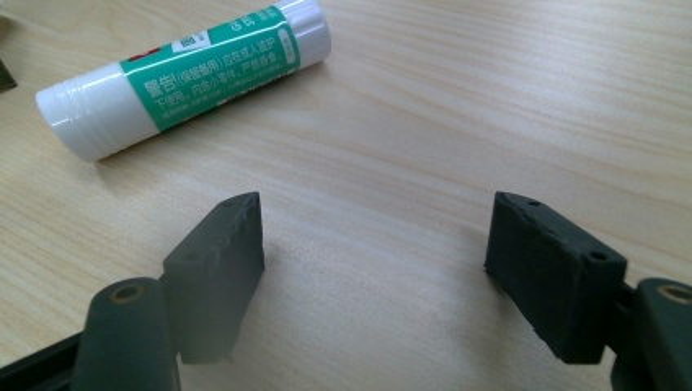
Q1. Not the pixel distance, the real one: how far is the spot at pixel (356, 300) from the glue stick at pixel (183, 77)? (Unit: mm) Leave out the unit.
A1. 92

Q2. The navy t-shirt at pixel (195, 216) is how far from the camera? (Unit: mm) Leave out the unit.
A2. not found

